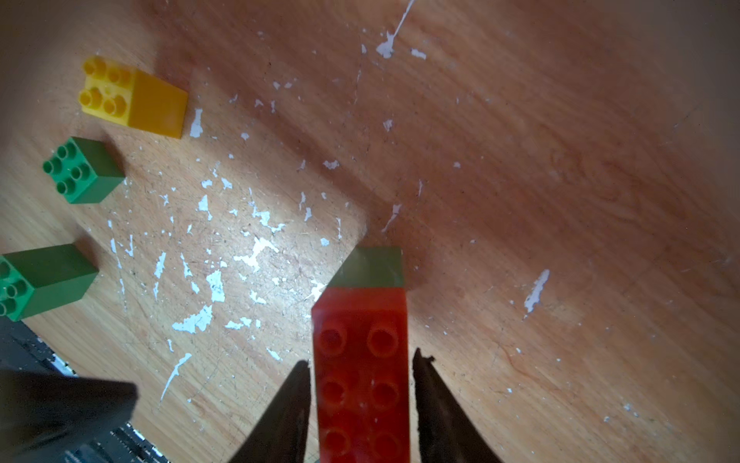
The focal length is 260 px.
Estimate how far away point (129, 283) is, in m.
0.205
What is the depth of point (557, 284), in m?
0.163
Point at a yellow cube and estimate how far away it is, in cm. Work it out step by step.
Pixel: (124, 95)
Opposite edges: (124, 125), (140, 71)
Apparent size = √((140 - 124)² + (125 - 71)²) = 56 px
Real size ≈ 3.1 cm
Distance from the camera = focal length × real size / apparent size = 260 × 3.1 / 56 = 14.4 cm
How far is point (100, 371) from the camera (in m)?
0.218
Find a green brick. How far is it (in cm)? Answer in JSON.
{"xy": [86, 174], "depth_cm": 17.8}
